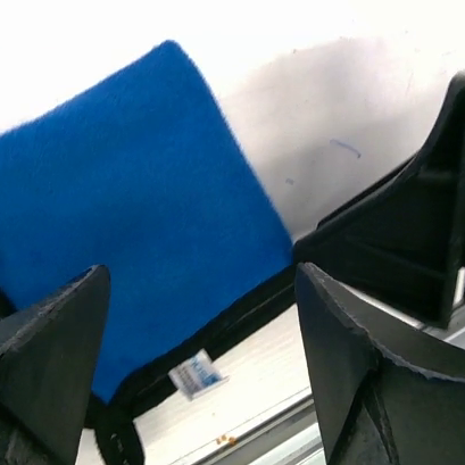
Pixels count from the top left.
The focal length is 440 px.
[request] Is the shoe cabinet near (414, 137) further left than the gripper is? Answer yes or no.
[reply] I don't see the shoe cabinet anywhere in the frame.
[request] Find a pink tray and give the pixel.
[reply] I can't find the pink tray in this picture.
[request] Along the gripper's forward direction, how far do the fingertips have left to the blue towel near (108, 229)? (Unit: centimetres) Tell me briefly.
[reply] Something like 4.7cm.
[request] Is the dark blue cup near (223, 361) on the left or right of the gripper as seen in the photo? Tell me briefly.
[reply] I can't tell, because I don't see any dark blue cup.
